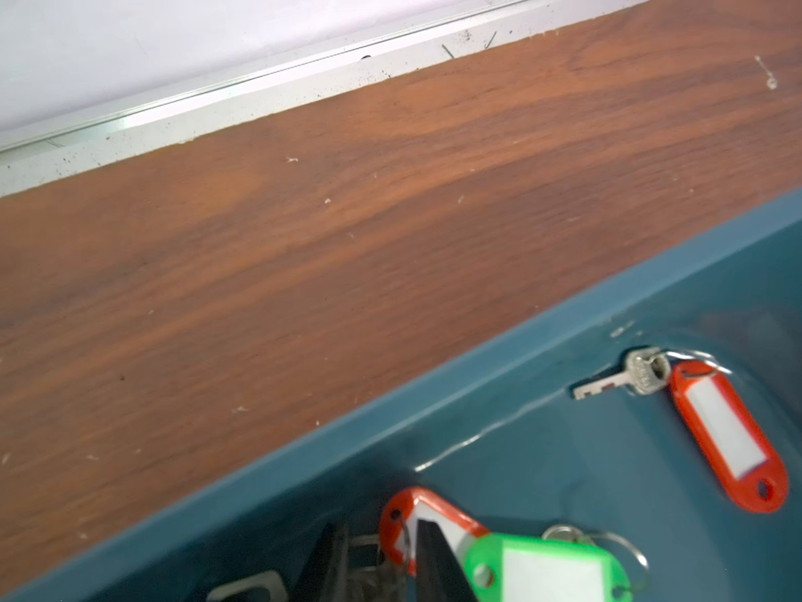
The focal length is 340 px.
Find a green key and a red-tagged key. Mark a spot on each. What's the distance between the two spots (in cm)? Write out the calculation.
Green key: at (528, 574), depth ≈ 9.7 cm
Red-tagged key: at (743, 459), depth ≈ 11.0 cm
Offset across the image ≈ 8.0 cm
Depth offset = 11.0 − 9.7 = 1.3 cm
Straight-line distance = √(offset across the image² + depth offset²) = √(8.0² + 1.3²) = 8.1 cm
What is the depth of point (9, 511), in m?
0.108
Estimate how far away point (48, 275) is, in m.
0.130
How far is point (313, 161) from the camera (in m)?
0.147
